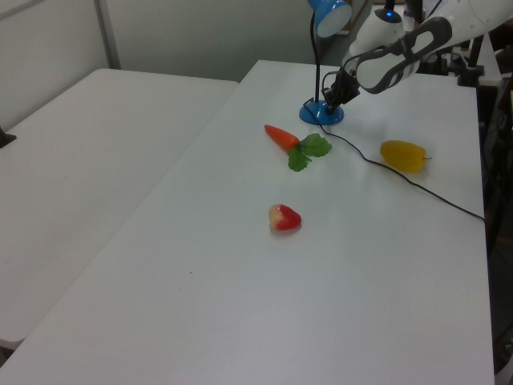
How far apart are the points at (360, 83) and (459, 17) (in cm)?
26.2
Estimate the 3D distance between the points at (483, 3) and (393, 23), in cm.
24.2
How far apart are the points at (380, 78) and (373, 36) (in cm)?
13.1
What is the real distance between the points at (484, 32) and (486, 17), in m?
0.048
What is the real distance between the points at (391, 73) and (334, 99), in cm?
30.5
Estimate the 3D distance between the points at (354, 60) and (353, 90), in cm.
10.4
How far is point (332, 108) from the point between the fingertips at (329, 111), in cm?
3.1
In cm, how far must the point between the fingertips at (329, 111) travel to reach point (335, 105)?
4.5
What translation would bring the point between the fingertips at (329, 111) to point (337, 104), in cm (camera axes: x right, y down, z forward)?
2.0, -1.5, -4.0
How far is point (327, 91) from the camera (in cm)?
137.5
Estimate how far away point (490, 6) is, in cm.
95.4
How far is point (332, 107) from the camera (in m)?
1.443
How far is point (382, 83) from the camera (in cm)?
114.5
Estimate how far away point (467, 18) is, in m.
0.992
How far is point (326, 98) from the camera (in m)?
1.384
